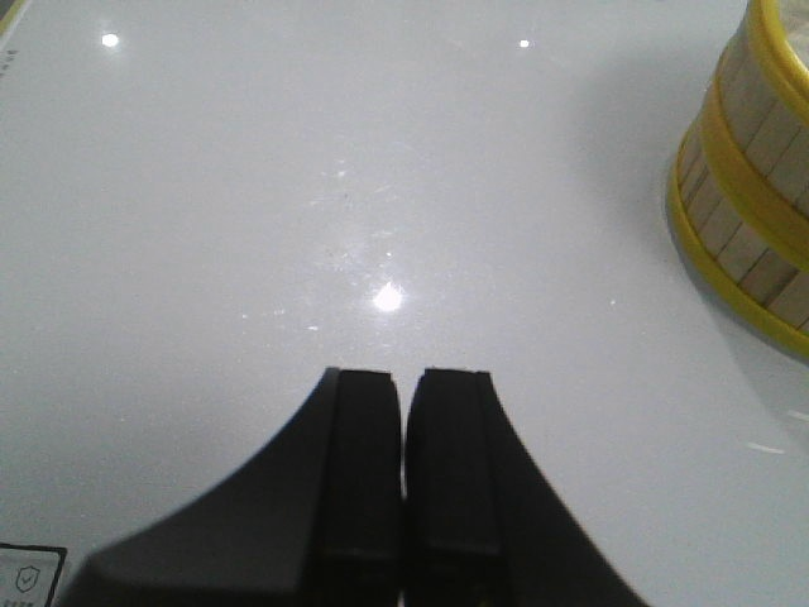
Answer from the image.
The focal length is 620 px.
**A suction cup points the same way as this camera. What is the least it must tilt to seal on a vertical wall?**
59 deg

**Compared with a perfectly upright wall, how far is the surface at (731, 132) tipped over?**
5 deg

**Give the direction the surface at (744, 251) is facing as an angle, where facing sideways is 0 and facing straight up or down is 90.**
0 deg

